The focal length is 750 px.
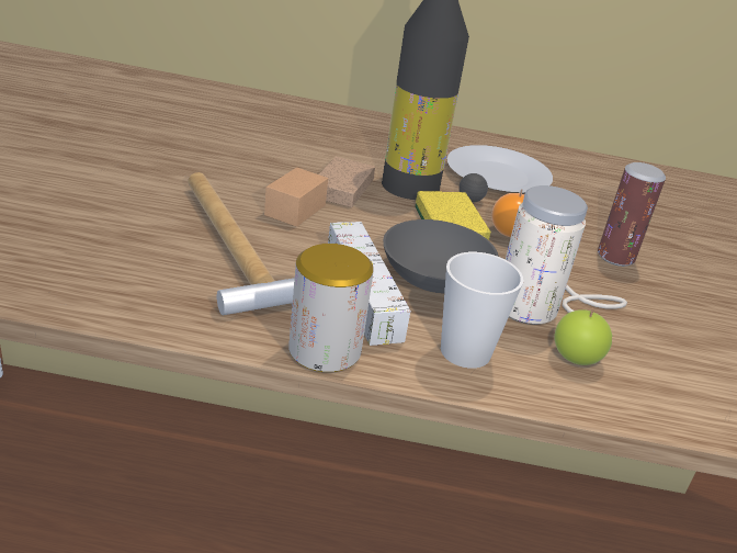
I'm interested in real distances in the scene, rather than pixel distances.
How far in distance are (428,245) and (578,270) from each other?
206 millimetres

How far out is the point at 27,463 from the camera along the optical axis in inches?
65.99

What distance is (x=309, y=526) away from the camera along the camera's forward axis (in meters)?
1.617

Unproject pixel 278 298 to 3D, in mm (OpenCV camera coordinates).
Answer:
(-97, 24, 821)

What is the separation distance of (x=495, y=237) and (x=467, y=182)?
10.5cm

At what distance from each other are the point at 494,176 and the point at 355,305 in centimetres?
56.1

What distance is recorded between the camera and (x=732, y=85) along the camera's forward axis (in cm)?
130.2

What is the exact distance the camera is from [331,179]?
1.068m

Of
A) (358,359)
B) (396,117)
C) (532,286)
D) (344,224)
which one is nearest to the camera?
(358,359)

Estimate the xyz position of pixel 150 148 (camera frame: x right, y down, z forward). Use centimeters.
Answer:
(-31.9, -18.8, 112.8)

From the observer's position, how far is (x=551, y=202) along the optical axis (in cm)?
80.4

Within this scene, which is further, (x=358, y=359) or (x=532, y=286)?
(x=532, y=286)

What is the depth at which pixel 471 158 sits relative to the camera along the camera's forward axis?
1.234 metres

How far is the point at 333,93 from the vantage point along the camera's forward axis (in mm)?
1428

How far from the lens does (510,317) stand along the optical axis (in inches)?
34.13

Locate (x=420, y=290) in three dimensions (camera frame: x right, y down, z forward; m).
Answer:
(0.062, 0.016, 0.898)

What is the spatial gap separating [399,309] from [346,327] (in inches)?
3.25

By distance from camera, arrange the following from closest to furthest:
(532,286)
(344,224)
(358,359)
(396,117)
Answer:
(358,359)
(532,286)
(344,224)
(396,117)

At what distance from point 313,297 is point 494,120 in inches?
32.30

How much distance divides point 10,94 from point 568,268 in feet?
3.033

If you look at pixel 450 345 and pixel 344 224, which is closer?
pixel 450 345

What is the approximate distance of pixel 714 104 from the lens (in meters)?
1.324
